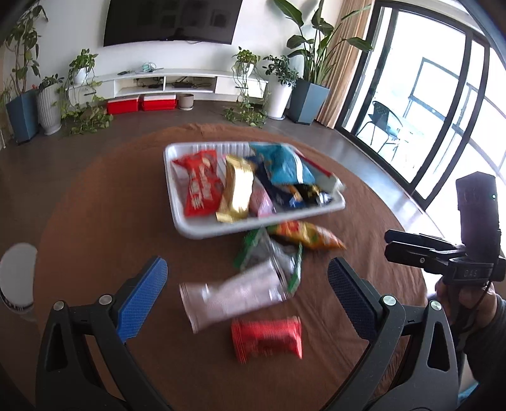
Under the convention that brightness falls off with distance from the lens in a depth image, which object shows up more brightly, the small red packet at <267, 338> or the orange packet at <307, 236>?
the small red packet
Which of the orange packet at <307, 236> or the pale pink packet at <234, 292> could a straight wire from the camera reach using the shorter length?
the pale pink packet
